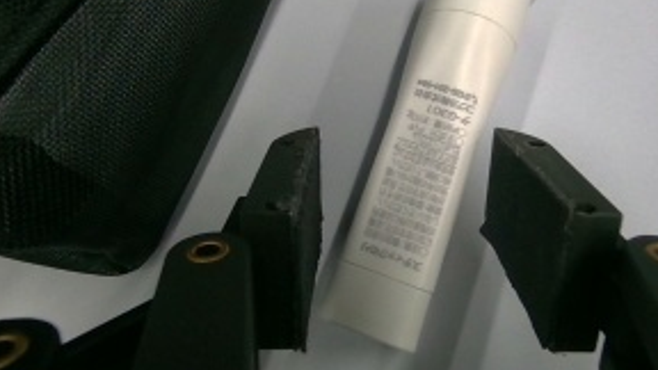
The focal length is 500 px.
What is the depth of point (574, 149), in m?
0.125
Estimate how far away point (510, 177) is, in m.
0.087
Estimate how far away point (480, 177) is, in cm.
12.3
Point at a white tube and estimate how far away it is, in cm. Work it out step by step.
Position in the image: (428, 158)
Endpoints: (385, 125), (472, 155)
Size in the image = √((472 - 385)² + (155 - 125)²) = 92 px
True size ≈ 1.9 cm
Depth = focal length · true size / size in the image = 500 · 1.9 / 92 = 10.3 cm
